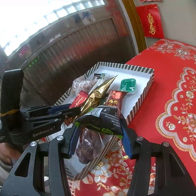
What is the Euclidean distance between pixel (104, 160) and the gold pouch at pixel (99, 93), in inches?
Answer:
6 in
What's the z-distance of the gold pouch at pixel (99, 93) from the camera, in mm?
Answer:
240 mm
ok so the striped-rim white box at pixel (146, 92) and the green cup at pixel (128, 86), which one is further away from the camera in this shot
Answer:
the green cup
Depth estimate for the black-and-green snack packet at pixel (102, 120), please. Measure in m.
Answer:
0.10 m
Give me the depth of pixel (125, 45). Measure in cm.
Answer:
57 cm
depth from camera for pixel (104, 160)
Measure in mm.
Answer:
158 mm
